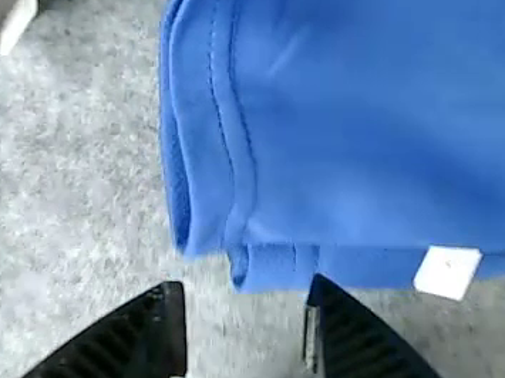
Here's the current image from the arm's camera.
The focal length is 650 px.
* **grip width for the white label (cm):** 1.8
